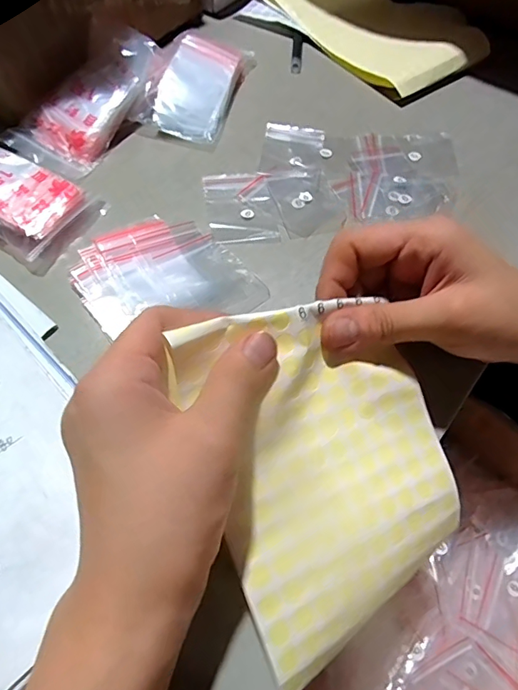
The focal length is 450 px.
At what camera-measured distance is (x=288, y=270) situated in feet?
1.033

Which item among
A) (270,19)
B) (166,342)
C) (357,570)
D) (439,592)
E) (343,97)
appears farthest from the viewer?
(270,19)

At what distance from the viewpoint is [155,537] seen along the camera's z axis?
155 millimetres

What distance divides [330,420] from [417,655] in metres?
0.197

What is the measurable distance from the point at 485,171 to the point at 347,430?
0.268m

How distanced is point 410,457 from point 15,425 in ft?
0.706

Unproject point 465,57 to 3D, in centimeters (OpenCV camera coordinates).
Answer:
(19.3, -26.8, 42.3)

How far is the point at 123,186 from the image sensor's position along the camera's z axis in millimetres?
352

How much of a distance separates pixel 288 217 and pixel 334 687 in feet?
1.094

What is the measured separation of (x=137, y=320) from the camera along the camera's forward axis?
0.198 metres

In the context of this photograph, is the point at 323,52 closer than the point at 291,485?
No

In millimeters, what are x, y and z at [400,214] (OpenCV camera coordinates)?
(107, -99, 342)

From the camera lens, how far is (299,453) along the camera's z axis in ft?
0.731

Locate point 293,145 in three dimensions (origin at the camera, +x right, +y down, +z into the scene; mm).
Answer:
(29, -165, 374)

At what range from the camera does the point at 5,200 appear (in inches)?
12.28

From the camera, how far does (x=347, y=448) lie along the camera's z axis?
0.232 meters

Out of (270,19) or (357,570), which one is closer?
(357,570)

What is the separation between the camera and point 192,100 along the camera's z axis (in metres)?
0.385

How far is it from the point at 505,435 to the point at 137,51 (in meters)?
0.419

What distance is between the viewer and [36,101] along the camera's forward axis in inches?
14.31

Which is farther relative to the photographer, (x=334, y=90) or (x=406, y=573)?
(x=334, y=90)

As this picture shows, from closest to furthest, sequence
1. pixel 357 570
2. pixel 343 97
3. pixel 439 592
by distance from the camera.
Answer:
1. pixel 357 570
2. pixel 439 592
3. pixel 343 97

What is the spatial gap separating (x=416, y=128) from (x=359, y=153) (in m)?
0.064
